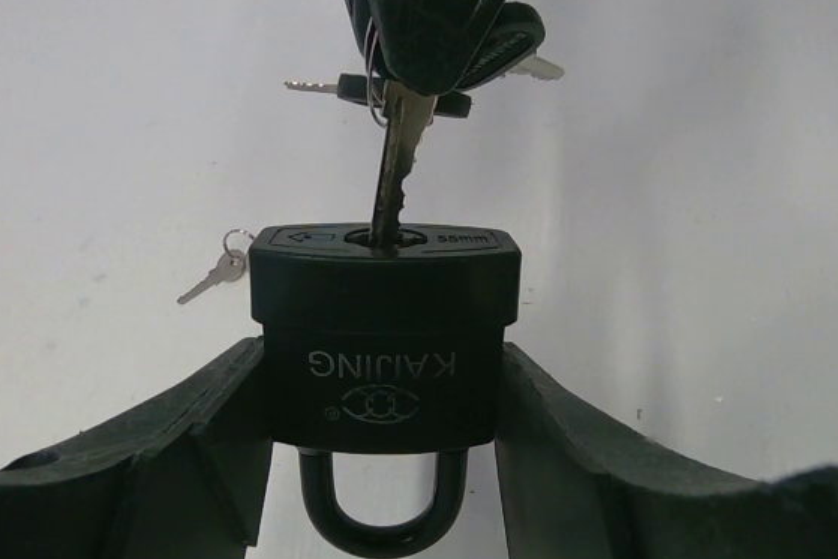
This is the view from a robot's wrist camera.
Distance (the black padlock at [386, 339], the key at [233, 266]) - 0.208 m.
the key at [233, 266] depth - 0.308 m.
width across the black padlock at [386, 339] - 0.050 m.
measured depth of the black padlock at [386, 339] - 0.119 m.
